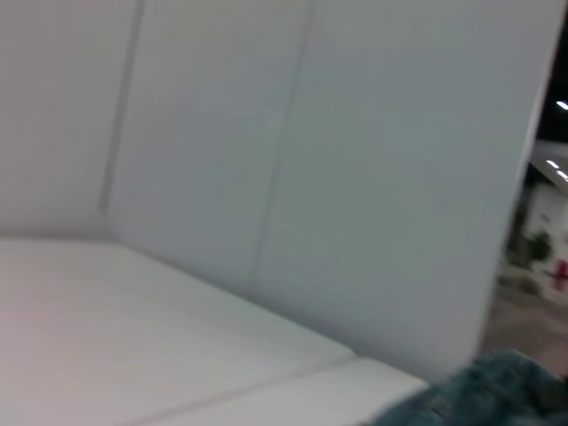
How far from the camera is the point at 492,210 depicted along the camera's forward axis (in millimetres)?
745

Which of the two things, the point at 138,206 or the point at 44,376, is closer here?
the point at 44,376

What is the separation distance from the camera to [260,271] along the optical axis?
0.933 metres

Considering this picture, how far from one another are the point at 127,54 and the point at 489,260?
0.764m

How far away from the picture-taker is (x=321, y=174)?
2.893ft

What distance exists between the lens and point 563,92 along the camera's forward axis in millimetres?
4247

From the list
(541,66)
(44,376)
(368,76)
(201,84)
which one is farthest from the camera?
(201,84)

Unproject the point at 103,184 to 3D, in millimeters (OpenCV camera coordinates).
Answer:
(-350, -64, 1088)

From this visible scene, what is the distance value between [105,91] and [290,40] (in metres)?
0.373

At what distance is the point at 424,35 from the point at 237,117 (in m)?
0.348

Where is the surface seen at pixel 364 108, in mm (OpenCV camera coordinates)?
(134, -169, 850)

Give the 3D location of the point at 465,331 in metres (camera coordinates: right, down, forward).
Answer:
(0.257, 0.159, 0.751)

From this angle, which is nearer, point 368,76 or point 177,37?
point 368,76

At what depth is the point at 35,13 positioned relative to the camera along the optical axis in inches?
35.30

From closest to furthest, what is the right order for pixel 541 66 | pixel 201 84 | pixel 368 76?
pixel 541 66, pixel 368 76, pixel 201 84

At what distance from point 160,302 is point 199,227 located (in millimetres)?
258

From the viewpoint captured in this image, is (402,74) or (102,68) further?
(102,68)

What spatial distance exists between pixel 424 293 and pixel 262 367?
289mm

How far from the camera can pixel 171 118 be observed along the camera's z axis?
1.048 metres

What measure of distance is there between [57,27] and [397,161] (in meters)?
0.617

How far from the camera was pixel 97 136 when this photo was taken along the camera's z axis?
104.9 cm

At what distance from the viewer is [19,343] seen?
53.5 centimetres

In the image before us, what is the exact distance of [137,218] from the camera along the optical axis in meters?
1.085
